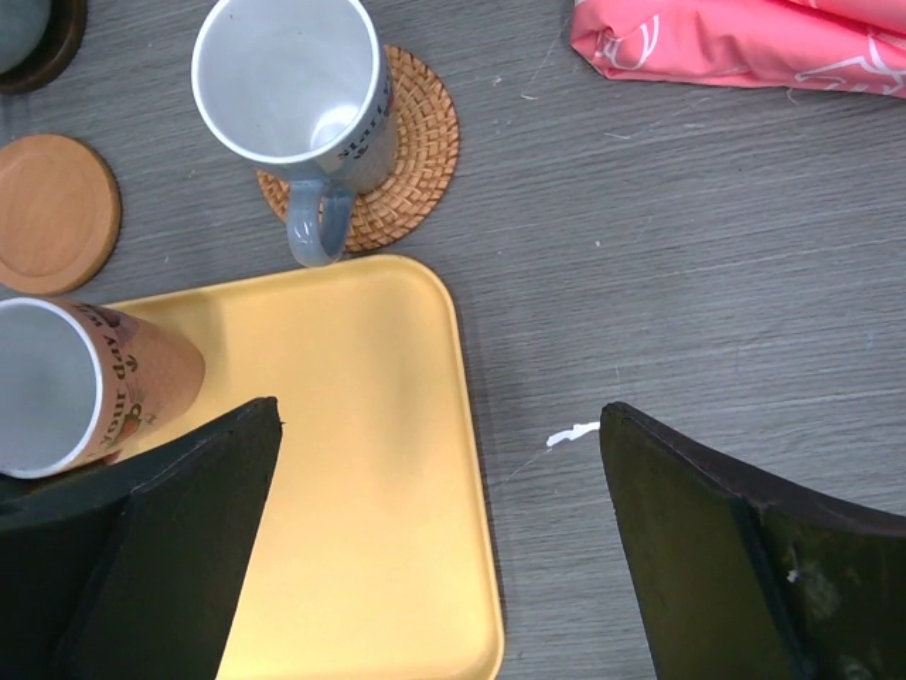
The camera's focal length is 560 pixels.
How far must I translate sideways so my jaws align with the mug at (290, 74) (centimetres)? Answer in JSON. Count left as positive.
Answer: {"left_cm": 6.5}
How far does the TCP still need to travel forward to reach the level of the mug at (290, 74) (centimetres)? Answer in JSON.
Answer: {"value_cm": 16.3}
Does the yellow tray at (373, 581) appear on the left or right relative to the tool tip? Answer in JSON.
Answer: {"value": "left"}
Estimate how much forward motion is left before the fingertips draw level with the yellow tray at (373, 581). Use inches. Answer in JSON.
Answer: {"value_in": 0.3}
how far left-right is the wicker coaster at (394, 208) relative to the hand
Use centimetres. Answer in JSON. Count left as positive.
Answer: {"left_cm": 2.4}
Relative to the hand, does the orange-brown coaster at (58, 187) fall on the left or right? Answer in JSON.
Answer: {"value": "left"}
